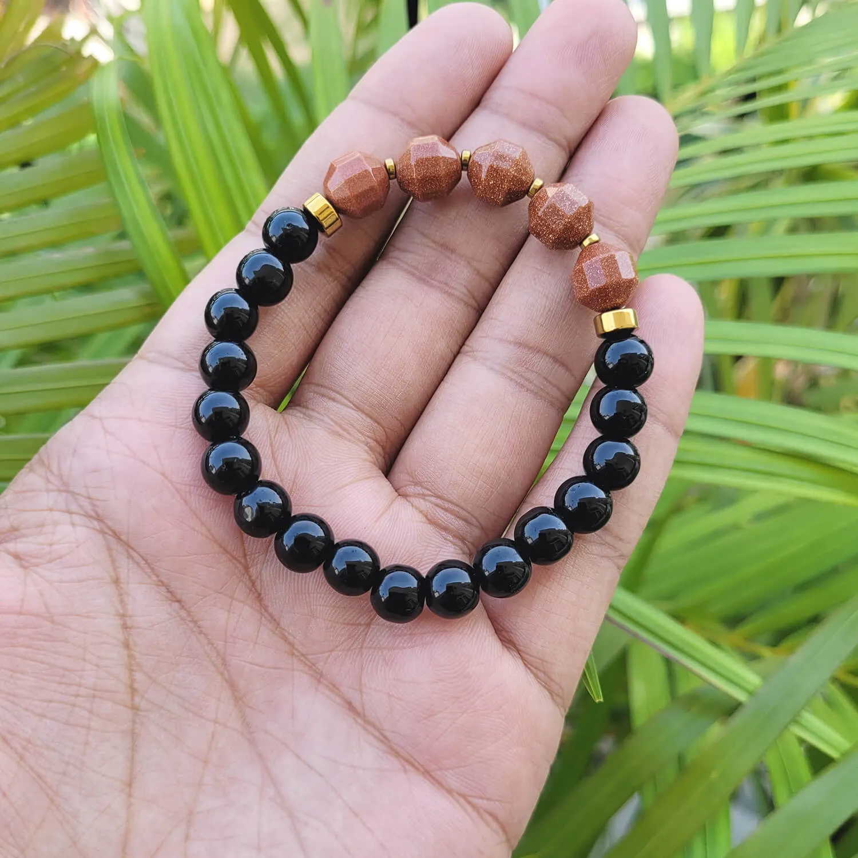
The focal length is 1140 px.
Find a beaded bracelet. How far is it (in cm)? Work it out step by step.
Pixel: (272, 286)
Edge pixels: (330, 585), (529, 159)
Span in the image = sqrt((529 - 330)**2 + (585 - 159)**2) = 470 px
Physical span ~ 6.6 cm
Distance from the camera = focal length * physical span / span in the image = 1140 * 6.6 / 470 = 16.0 cm
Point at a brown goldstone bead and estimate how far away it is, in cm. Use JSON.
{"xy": [604, 277], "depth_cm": 16.5}
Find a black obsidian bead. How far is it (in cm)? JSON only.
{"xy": [304, 543], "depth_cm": 15.7}
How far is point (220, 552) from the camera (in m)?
0.157
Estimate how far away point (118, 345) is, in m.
0.203
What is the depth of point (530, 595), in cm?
15.7
